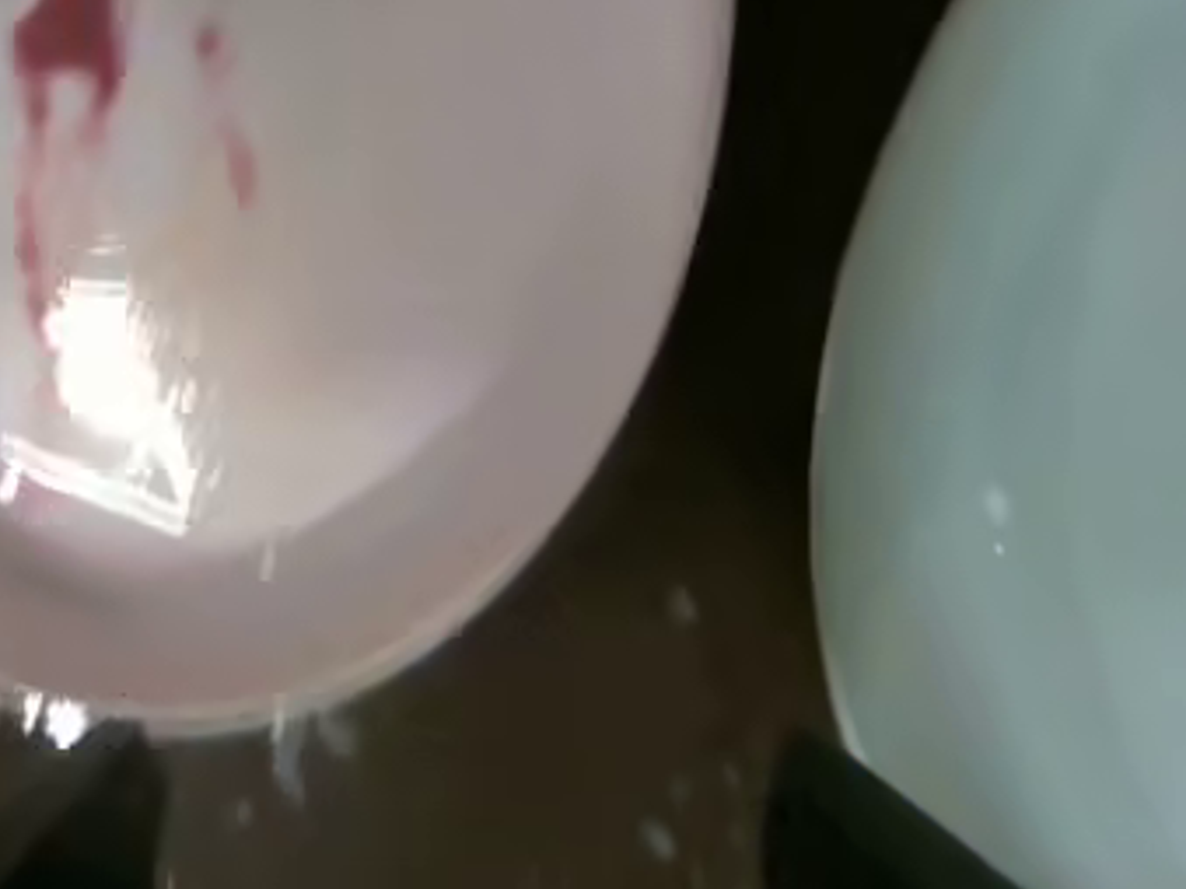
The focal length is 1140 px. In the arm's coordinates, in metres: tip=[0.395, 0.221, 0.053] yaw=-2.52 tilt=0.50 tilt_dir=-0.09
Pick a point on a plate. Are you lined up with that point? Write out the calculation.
Plate: at (131, 78)
Where the gripper would land: (625, 586)
Offset right in the picture ~ -0.067 m
Offset up in the picture ~ 0.066 m
Picture right, in the arm's axes = (cos(yaw), sin(yaw)) = (cos(-2.52), sin(-2.52)) = (-0.813, -0.582)
Picture up, in the arm's axes = (-sin(yaw), cos(yaw)) = (0.582, -0.813)
Move = offset right * picture right + offset up * picture up = -0.067 * (-0.813, -0.582) + 0.066 * (0.582, -0.813) = (0.093, -0.015) m
Target = tip + move = (0.395, 0.221) + (0.093, -0.015) = (0.488, 0.206) m
Length of the move = sqrt(0.093**2 + (-0.015)**2) = 0.094 m
Lined up (within 0.02 m)? 0.094 >= 0.02, so no
